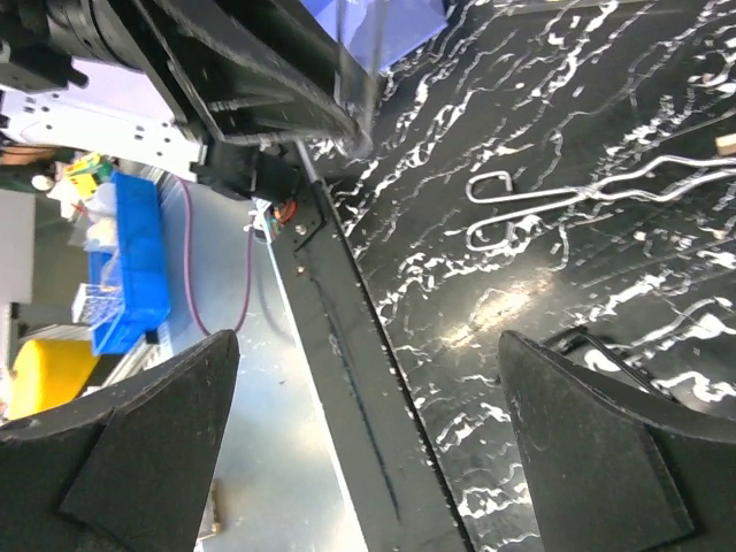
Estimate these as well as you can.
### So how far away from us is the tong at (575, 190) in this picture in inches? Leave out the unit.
14.8

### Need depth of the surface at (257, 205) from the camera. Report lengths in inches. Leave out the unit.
27.9

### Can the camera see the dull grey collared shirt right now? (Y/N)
N

